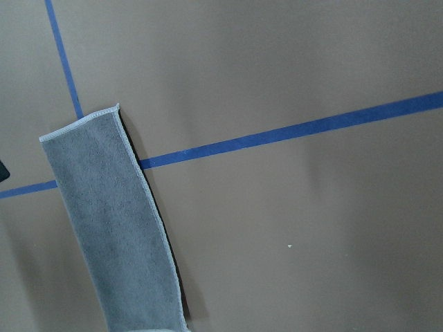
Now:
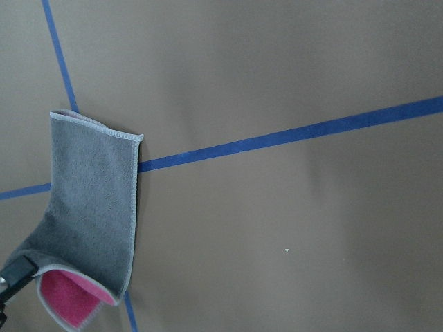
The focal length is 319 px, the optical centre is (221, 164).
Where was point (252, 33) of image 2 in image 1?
[254, 29]
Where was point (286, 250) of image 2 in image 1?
[289, 246]
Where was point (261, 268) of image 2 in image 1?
[264, 264]
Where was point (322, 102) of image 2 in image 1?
[324, 97]
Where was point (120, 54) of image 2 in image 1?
[123, 52]
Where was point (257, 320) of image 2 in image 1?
[260, 316]
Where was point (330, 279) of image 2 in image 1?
[333, 274]
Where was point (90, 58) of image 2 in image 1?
[92, 56]
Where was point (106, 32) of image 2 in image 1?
[109, 30]
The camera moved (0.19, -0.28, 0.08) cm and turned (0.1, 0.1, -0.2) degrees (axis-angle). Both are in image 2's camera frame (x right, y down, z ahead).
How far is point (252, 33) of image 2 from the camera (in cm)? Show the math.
Match in image 1: (254, 29)
Lens distortion: small
Corrected for the turn = (254, 29) rotated by (-0.1, -0.1, 0.2) degrees = (254, 30)
Disparity in y = 30 − 33 = -3 px, too small to triangulate
Depth ≈ 24.9 cm
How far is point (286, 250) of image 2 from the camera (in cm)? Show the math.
Match in image 1: (289, 246)
Lens distortion: small
Corrected for the turn = (289, 246) rotated by (-0.1, -0.1, 0.2) degrees = (288, 247)
Disparity in y = 247 − 250 = -3 px, too small to triangulate
Depth ≈ 27.1 cm
